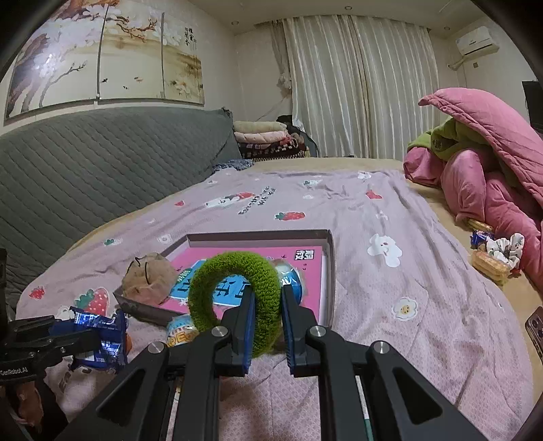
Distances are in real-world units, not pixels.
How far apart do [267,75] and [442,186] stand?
2731 mm

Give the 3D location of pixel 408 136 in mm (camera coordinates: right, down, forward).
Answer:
(1796, -1317, 2029)

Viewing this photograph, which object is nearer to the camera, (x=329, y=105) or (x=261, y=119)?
(x=329, y=105)

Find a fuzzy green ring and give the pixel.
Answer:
[234,292]

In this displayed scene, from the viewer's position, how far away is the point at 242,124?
1.81 meters

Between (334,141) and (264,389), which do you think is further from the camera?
(334,141)

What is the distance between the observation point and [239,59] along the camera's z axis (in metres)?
2.16

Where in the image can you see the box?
[329,258]

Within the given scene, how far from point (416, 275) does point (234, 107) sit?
8.865 ft

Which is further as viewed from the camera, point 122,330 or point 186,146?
point 186,146

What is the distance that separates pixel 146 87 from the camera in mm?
966

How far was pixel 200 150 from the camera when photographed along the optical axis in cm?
131.9

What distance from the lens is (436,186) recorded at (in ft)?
2.03

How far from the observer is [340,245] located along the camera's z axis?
1.179 feet

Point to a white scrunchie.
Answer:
(495,251)

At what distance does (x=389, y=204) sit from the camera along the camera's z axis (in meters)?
0.50

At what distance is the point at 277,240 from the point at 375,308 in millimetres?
219

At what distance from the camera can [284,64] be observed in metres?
2.07

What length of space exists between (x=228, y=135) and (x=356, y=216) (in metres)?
1.59

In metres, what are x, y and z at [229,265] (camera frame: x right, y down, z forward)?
(-0.024, 0.017, 0.121)

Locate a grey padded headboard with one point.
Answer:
(85,170)

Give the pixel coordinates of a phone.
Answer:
(536, 329)
